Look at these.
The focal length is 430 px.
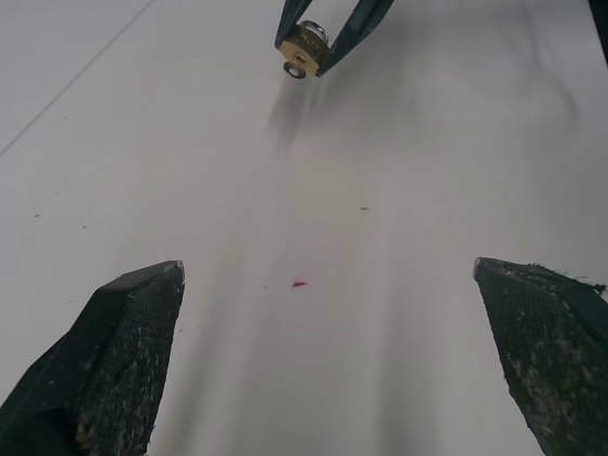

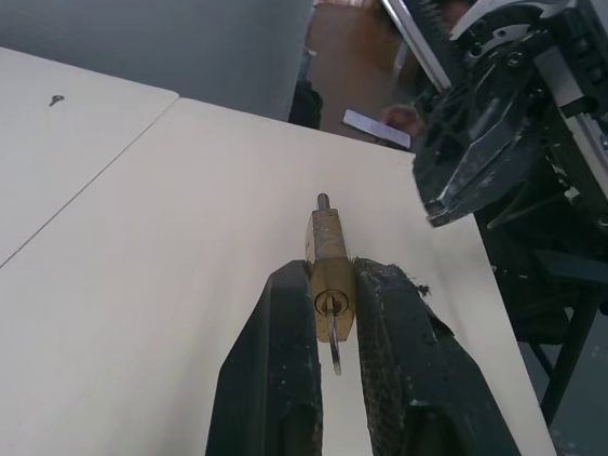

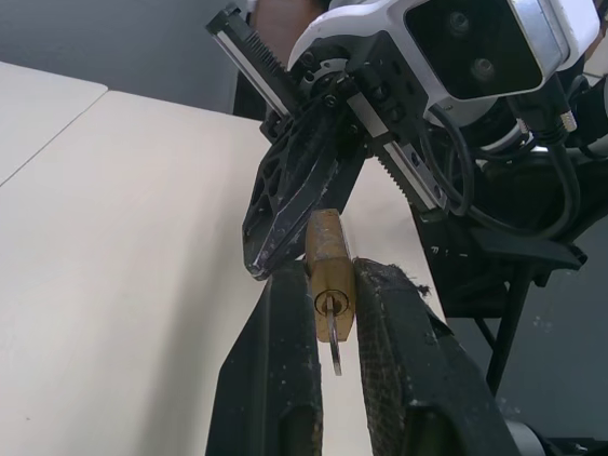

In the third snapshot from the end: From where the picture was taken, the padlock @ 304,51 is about 22.0 cm away.
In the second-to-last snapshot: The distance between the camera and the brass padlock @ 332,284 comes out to 9.7 cm.
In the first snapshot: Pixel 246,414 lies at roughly 16.5 cm from the camera.
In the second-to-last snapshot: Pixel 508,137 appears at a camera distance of 12.9 cm.
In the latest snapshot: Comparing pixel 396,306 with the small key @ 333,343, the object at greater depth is the small key @ 333,343.
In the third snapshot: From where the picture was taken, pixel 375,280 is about 8.7 cm away.
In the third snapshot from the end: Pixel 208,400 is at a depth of 16.8 cm.
